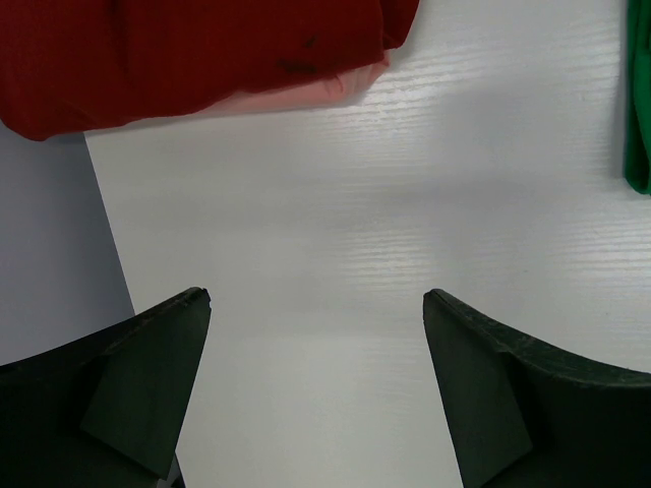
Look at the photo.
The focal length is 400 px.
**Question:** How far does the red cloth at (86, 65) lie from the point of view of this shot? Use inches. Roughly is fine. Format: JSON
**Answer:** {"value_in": 7}

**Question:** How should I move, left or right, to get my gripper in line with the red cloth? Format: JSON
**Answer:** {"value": "left"}

